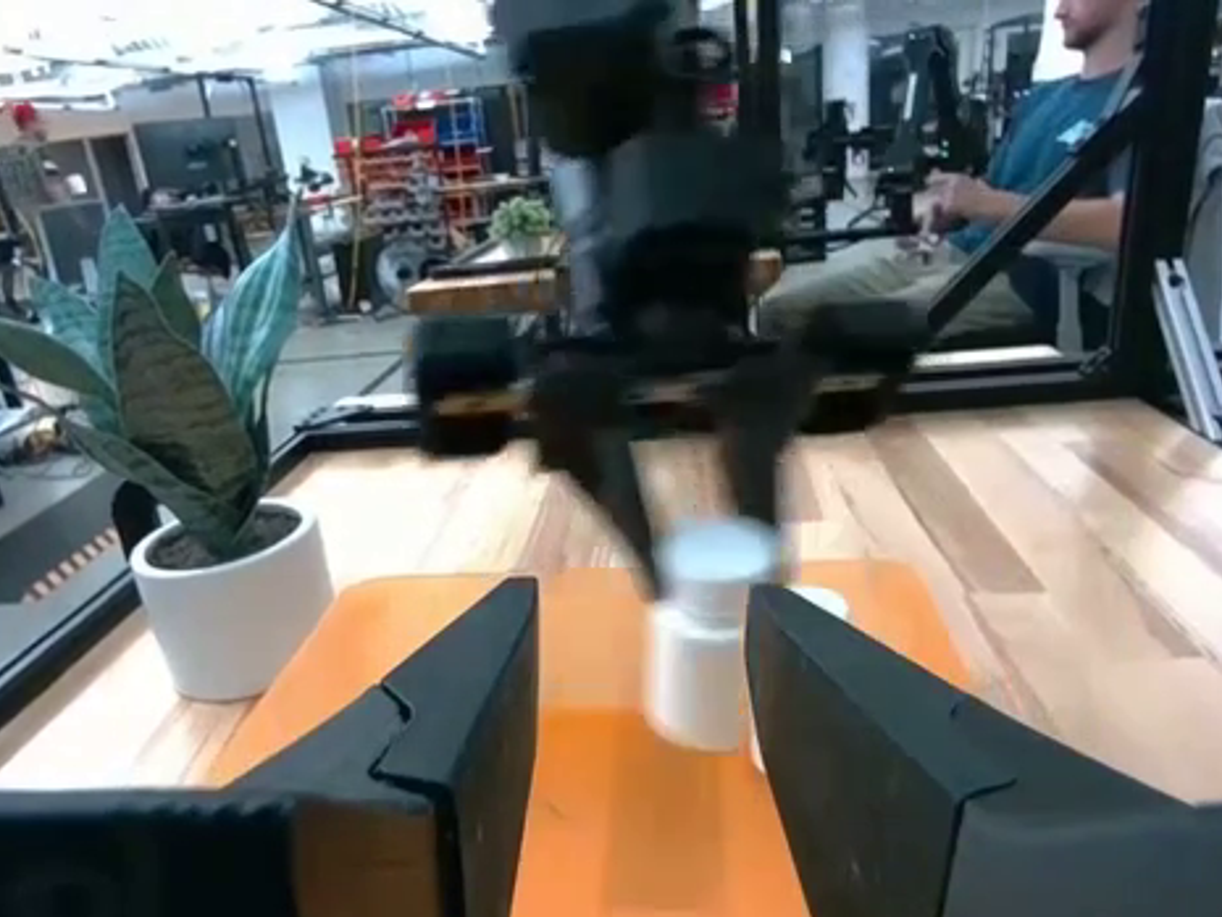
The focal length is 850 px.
### From where this photo was taken, how far away is the white bottle cap at (718, 553) in millimeters? No need to be exact.
275 mm

### Can I get the width of the white bottle cap at (718, 553) in millimeters? No need to be exact.
37 mm

